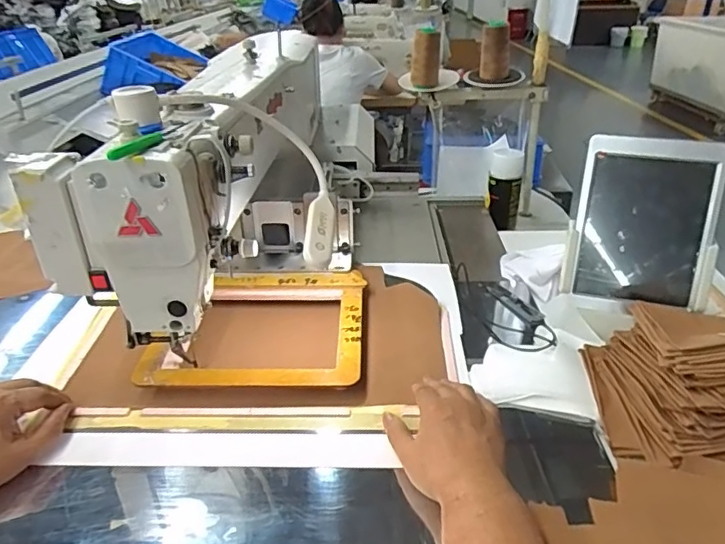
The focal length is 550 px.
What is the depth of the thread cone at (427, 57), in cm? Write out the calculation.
Opposite edges: (428, 26), (423, 88)
Real size ≈ 12.5 cm
Size in the image = √((428 - 423)² + (88 - 26)²) = 62 px
Depth = focal length × real size / size in the image = 550 × 12.5 / 62 = 110.9 cm
